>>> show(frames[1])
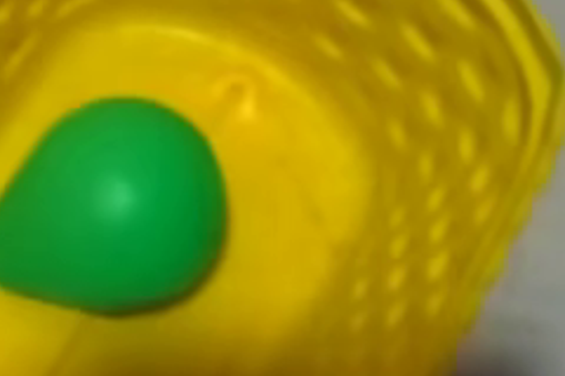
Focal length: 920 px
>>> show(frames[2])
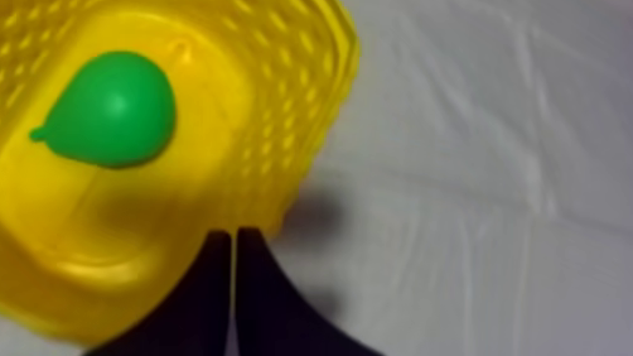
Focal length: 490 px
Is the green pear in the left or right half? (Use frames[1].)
left
